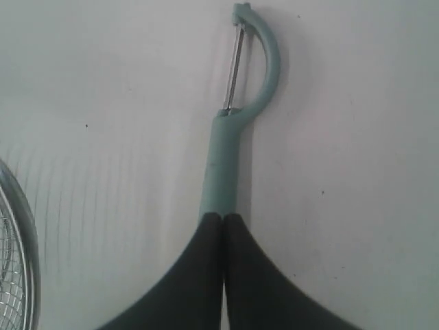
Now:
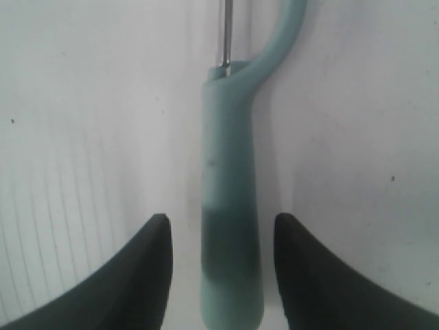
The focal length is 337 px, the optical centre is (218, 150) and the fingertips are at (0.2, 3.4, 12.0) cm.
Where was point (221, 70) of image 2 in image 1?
[226, 111]
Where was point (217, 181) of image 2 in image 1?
[213, 175]
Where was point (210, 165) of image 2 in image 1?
[213, 165]
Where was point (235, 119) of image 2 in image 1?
[231, 141]
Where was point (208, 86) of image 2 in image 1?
[217, 119]
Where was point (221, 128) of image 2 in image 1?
[222, 145]
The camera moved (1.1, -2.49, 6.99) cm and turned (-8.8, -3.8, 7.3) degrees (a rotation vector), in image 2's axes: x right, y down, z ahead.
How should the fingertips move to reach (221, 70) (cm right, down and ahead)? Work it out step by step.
In image 1: (226, 111)
Lens distortion: small
Corrected for the turn = (226, 111) rotated by (8.8, 3.8, -7.3) degrees = (240, 55)
Parallax in x = 240 - 221 = 19 px
Pixels from centre = 240 - 218 = 22 px
Depth = (focal length × move right - pixels from centre × move ahead) / parallax = (337 × 1.1 - 22 × 6.99) / 19 = (370.7 - 153.78) / 19 = 216.92 / 19 = 11.4 cm
Right of the camera = (x - centre x) × depth / focal length = (221 - 218) × 11.4 / 337 = 0.1 cm
Down from the camera = (y - centre y) × depth / focal length = (70 - 150) × 11.4 / 337 = -2.7 cm
From the fingertips = (right, down, depth) - fingertips = (0.1, -2.7, 11.4) - (0.2, 3.4, 12.0) = (-0.1, -6.1, -0.6) cm
If I closed now, would that point be between the fingertips? no
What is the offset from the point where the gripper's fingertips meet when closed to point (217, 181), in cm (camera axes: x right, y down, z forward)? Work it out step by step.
In image 1: (213, 175)
Lens distortion: small
Corrected for the turn = (213, 175) rotated by (8.8, 3.8, -7.3) degrees = (235, 122)
Parallax in y = 122 - 181 = -59 px
Pixels from centre = 122 - 150 = -28 px
Depth = (focal length × move down - pixels from centre × move ahead) / parallax = (337 × (-2.49) - (-28) × 6.99) / (-59) = (-839.13 - (-195.72)) / (-59) = -643.41 / (-59) = 10.9 cm
Right of the camera = (x - centre x) × depth / focal length = (217 - 218) × 10.9 / 337 = 0.0 cm
Down from the camera = (y - centre y) × depth / focal length = (181 - 150) × 10.9 / 337 = 1.0 cm
From the fingertips = (right, down, depth) - fingertips = (0.0, 1.0, 10.9) - (0.2, 3.4, 12.0) = (-0.2, -2.4, -1.1) cm
If I closed now, would that point be between the fingertips? no
